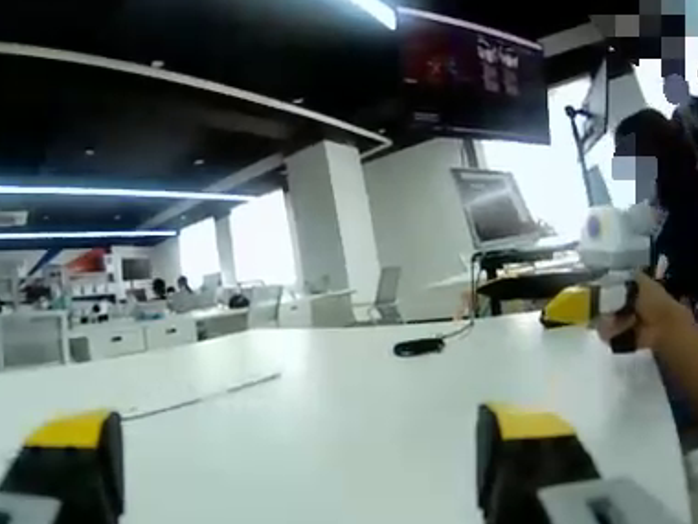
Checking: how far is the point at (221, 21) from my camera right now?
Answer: I'd say 236.2 centimetres.
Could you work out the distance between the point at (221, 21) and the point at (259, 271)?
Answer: ~452.2 centimetres
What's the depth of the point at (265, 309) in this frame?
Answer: 283.5 centimetres, roughly.
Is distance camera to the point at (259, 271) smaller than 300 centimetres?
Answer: nope
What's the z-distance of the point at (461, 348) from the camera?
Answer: It's about 63.4 centimetres away.
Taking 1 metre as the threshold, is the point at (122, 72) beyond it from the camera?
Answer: yep
